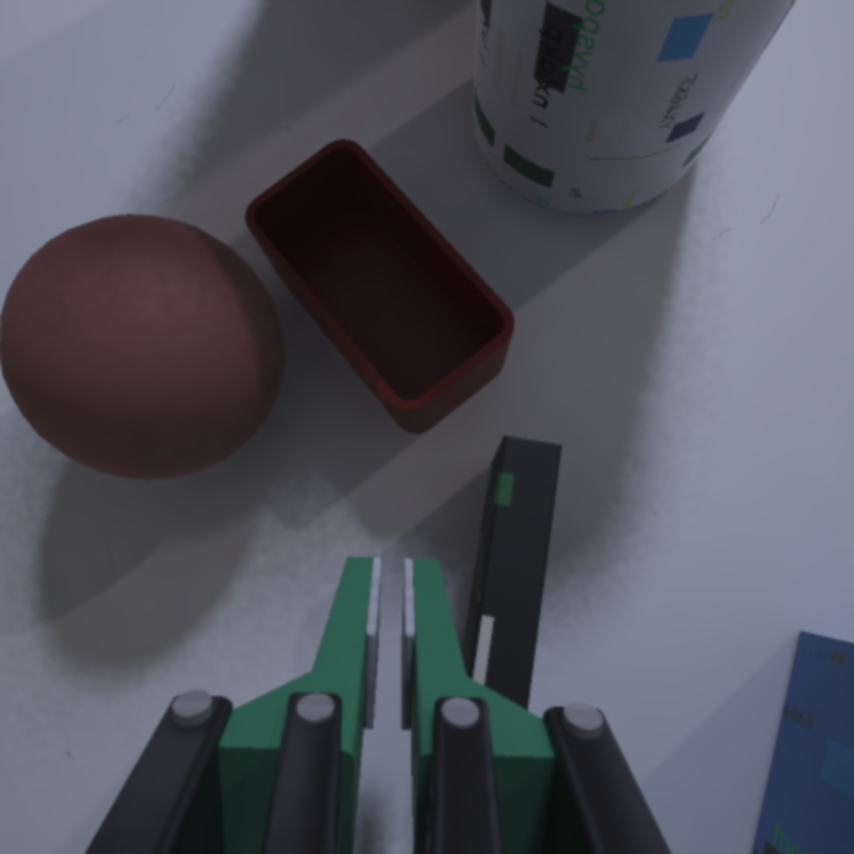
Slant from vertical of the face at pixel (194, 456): 8°
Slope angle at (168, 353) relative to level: 37°
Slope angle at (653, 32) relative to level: 90°
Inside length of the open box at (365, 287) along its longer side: 7 cm
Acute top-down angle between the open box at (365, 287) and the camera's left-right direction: 51°
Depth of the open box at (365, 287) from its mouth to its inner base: 3 cm
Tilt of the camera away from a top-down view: 12°
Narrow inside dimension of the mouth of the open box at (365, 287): 3 cm
